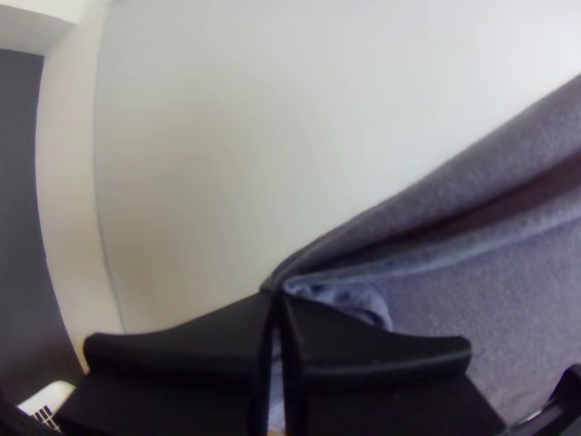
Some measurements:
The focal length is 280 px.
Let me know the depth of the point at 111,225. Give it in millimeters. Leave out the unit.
718
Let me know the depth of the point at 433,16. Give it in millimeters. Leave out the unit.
405
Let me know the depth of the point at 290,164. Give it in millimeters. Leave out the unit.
533
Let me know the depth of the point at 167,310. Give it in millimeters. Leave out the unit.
688
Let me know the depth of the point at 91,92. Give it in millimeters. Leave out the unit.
700
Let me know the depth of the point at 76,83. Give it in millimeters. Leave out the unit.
728
